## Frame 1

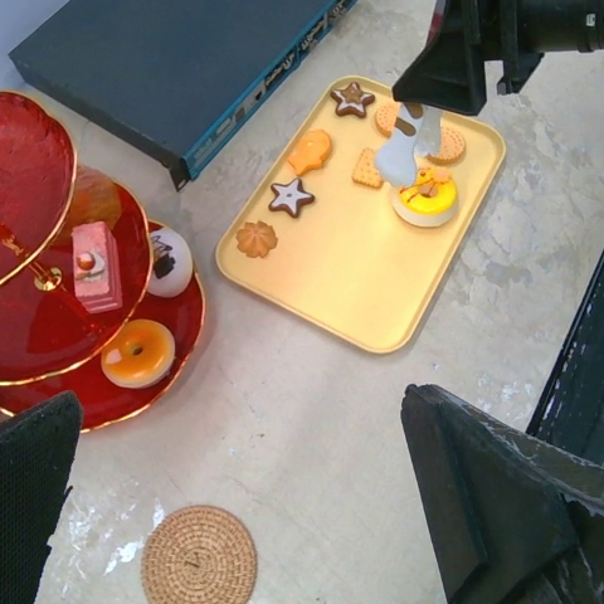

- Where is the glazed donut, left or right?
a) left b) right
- a
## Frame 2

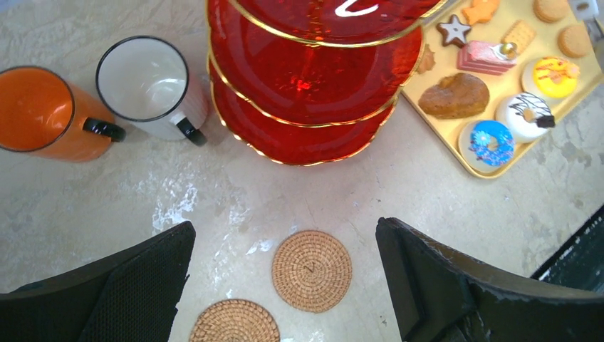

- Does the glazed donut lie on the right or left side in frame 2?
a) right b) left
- a
